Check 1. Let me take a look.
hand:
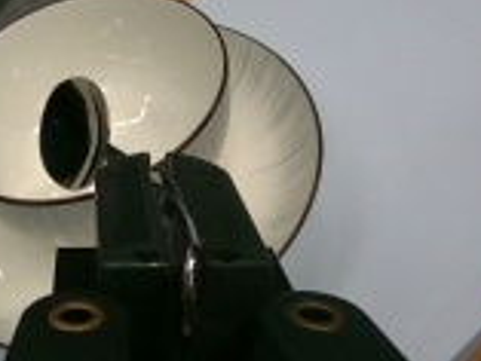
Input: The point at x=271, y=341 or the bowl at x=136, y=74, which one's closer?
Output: The point at x=271, y=341.
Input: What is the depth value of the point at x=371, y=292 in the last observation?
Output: 264 mm.
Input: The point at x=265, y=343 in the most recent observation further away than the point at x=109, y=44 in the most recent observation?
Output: No.
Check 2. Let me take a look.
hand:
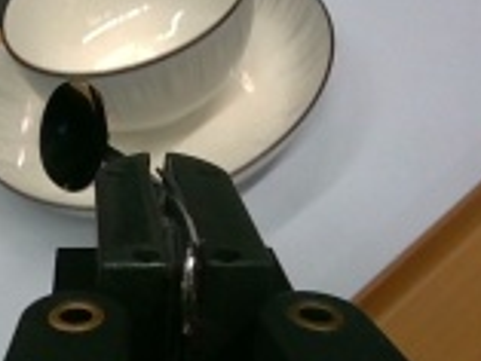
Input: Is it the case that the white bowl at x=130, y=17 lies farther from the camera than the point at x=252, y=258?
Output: Yes.
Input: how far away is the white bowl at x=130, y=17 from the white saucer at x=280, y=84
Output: 85 mm.
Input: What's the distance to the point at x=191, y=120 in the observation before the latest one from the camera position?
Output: 274 mm.
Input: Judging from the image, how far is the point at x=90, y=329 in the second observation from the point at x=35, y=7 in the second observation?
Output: 275 mm.
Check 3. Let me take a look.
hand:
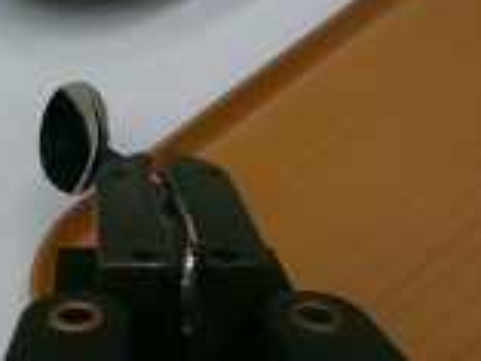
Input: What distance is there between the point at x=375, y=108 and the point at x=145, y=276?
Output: 196 mm.
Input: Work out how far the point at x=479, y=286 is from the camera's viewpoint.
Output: 217 mm.
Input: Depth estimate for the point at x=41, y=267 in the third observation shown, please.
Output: 223 mm.
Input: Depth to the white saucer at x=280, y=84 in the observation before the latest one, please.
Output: 331 mm.
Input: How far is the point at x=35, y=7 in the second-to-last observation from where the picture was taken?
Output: 312 mm.
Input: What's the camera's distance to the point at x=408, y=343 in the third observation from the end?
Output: 250 mm.
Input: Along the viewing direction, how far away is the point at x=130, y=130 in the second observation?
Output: 301 mm.
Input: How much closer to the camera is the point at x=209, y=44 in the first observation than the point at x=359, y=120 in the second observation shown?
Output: 66 mm.
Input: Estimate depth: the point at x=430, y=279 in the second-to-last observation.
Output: 265 mm.
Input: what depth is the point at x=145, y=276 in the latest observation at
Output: 82 mm.
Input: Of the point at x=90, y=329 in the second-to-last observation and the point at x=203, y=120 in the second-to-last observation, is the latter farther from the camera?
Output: Yes.
